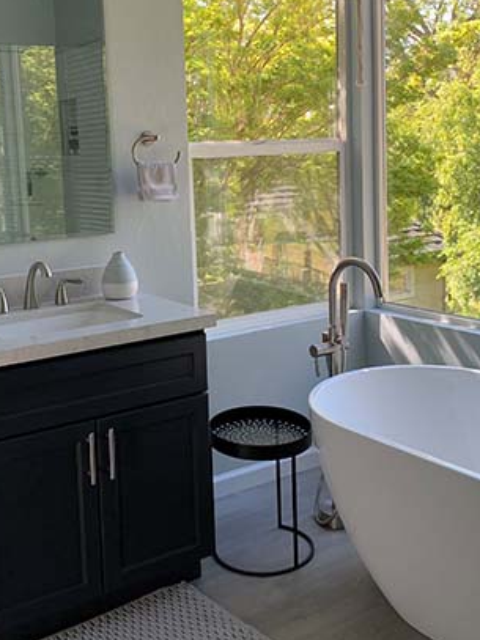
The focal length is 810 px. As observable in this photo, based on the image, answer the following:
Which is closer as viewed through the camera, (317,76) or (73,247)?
(73,247)

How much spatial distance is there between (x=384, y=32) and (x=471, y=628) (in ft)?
7.96

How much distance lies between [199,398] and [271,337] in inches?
34.7

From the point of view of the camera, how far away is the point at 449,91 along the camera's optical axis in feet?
10.6

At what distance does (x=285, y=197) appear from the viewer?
11.4ft

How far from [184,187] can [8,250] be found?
745 mm

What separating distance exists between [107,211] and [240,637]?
1473 mm

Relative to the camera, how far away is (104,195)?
2.89 meters

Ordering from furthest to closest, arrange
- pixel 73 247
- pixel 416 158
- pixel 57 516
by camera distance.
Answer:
pixel 416 158 > pixel 73 247 > pixel 57 516

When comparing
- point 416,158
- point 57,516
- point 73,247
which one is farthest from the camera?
point 416,158

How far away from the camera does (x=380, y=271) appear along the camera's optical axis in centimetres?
371

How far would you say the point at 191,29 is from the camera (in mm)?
3068

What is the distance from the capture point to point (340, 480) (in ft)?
7.86

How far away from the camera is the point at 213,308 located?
3333mm

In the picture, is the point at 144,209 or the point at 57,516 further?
the point at 144,209

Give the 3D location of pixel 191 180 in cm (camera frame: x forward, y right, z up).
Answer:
(313, -19, 55)

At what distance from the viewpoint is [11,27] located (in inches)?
103

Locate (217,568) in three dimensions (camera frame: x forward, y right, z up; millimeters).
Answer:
(2807, -75, -830)

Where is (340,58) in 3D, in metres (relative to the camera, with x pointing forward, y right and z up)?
(3.55, 0.46, 1.18)

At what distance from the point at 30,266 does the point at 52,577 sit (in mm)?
1010

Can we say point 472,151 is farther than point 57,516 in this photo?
Yes

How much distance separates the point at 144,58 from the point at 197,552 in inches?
68.4

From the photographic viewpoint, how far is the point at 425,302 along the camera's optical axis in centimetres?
351
